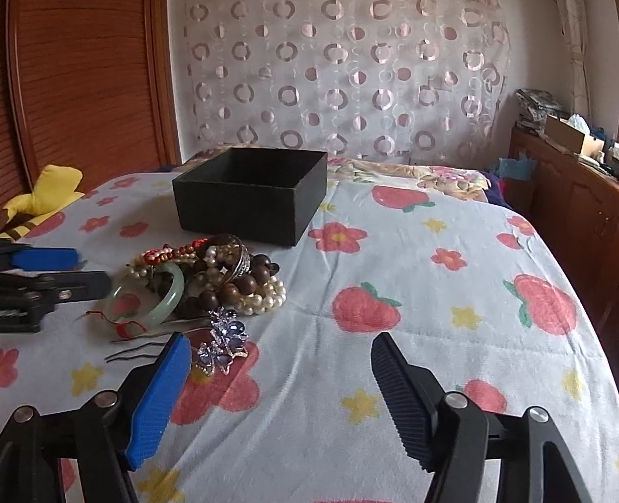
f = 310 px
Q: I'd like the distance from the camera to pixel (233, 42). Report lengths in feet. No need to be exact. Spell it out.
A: six feet
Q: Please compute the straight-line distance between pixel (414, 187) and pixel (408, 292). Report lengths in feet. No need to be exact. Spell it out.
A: three feet
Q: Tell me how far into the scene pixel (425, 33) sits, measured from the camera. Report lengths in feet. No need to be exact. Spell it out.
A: five feet
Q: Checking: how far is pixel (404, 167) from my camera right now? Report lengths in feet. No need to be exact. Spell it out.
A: four feet
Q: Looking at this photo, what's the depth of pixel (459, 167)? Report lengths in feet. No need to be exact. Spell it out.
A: six feet
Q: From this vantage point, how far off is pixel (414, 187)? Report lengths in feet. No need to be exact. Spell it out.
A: four feet
